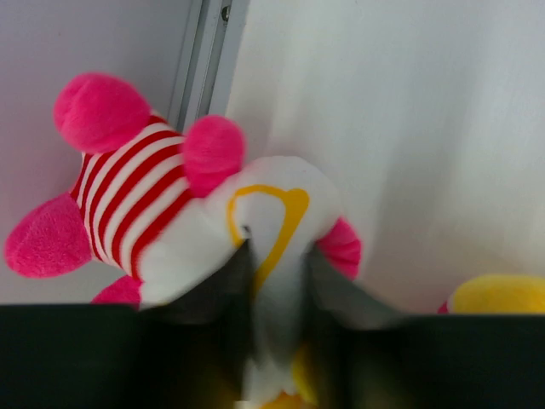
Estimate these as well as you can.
closest between point (257, 60) and point (414, 239): Point (414, 239).
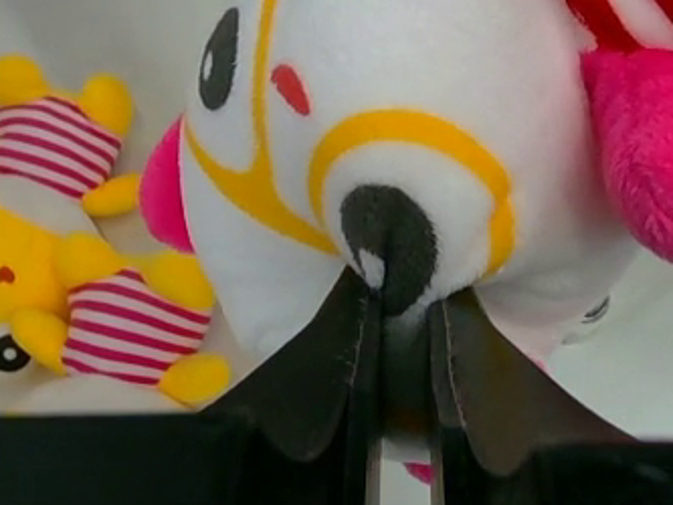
closest between point (17, 301) and point (425, 39): Point (425, 39).
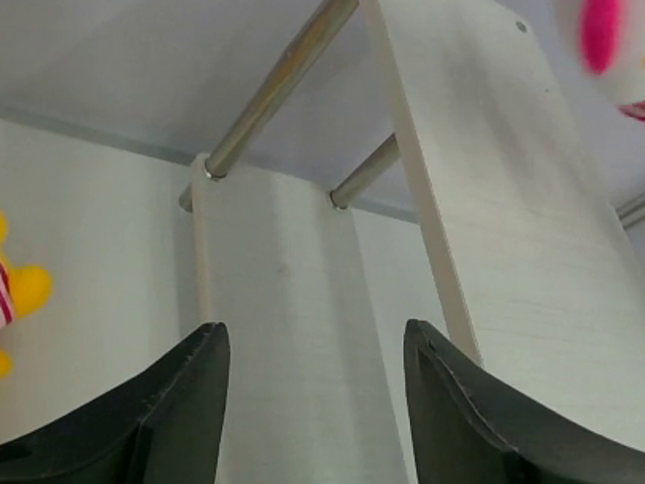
closest between point (396, 316) and point (29, 51): Point (29, 51).
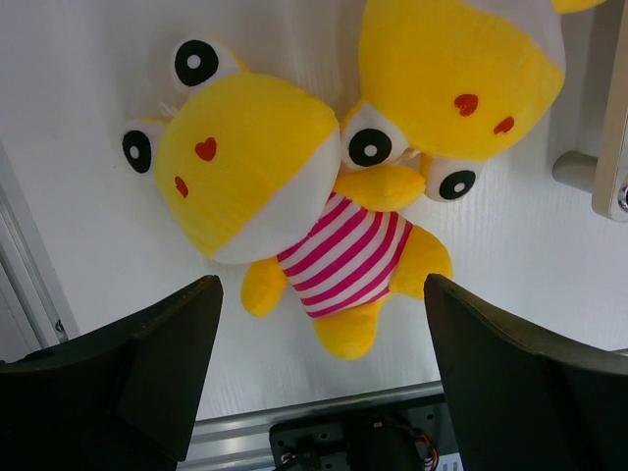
closest between point (177, 420) and point (305, 88): Point (177, 420).
